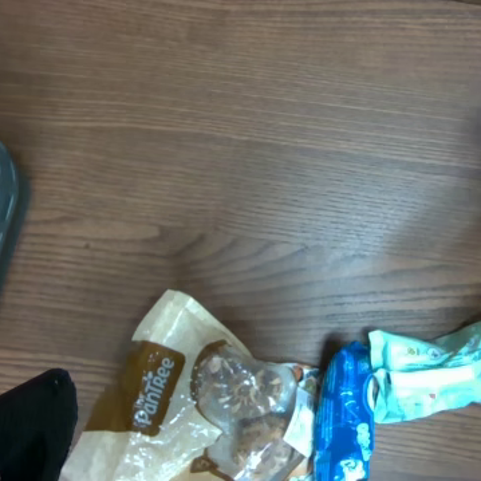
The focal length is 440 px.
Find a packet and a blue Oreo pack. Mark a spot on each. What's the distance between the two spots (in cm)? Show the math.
Packet: pixel (204, 416), depth: about 34.8 cm
Blue Oreo pack: pixel (343, 416), depth: about 35.0 cm
Offset across the image: about 11.2 cm
Depth offset = 35.0 - 34.8 = 0.2 cm
Straight-line distance = sqrt(offset across the image^2 + depth offset^2) = sqrt(11.2^2 + 0.2^2) = 11.2 cm
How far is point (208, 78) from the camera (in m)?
0.40
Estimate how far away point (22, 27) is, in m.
0.40
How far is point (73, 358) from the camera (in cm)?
38.3
